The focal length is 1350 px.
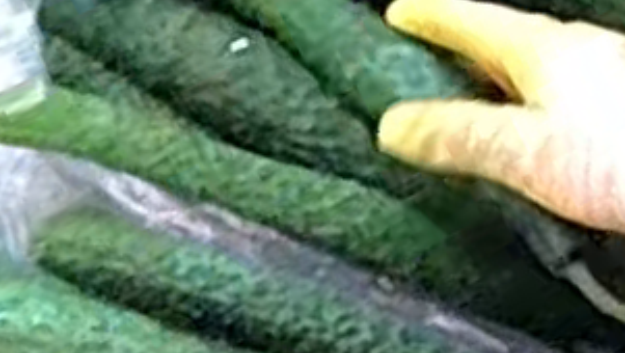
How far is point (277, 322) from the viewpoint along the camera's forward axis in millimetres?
514

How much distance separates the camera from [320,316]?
0.51 meters

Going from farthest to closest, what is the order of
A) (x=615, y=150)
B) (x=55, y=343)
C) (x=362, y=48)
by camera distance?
(x=362, y=48)
(x=55, y=343)
(x=615, y=150)

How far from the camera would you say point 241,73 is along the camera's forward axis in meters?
0.58

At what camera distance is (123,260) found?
21.05 inches

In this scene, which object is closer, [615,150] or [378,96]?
[615,150]

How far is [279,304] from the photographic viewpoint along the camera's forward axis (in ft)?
1.70

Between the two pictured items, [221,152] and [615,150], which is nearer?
[615,150]

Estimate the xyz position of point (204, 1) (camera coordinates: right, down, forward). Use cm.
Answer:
(-4.7, -7.8, 61.1)

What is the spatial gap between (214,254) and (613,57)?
170 mm

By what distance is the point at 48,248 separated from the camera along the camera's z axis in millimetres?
560

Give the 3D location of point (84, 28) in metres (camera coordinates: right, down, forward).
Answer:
(-0.097, -0.063, 0.595)

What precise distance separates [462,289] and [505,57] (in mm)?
97

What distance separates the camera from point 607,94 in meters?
0.46

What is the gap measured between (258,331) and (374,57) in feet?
0.39

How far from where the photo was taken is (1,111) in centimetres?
56.5

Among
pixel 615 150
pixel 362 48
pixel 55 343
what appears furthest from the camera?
pixel 362 48

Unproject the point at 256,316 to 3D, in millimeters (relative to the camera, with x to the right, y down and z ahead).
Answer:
(-21, 53, 516)

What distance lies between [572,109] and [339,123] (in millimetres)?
131

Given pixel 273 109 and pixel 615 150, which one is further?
pixel 273 109

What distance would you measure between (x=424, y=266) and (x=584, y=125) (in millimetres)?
104

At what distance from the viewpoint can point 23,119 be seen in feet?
1.84

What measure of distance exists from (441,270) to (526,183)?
0.242 feet
